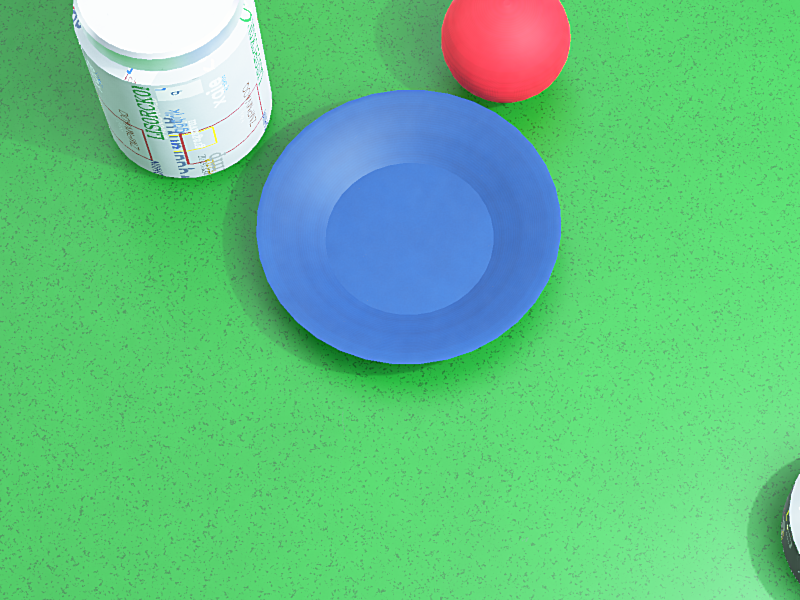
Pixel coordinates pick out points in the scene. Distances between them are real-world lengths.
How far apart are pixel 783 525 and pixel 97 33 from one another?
0.396 meters

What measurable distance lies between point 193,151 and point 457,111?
13.7 cm

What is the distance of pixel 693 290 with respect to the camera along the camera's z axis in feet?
3.137

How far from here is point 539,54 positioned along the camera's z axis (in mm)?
953

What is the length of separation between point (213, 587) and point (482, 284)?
20.1cm

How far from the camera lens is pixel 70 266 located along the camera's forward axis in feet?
3.192

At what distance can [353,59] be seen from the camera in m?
1.017

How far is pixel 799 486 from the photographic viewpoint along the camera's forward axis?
0.878 metres

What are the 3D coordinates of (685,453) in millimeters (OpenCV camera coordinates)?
(139, 75, 922)

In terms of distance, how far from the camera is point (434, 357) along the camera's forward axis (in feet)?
3.028

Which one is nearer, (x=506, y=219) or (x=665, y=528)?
(x=665, y=528)

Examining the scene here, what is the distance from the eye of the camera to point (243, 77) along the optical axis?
93.0cm

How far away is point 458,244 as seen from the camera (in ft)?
3.170

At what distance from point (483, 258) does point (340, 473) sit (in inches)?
5.24

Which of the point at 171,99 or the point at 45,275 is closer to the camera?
the point at 171,99

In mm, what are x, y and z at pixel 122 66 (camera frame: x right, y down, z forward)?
(-131, -110, 897)

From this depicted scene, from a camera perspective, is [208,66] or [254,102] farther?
[254,102]
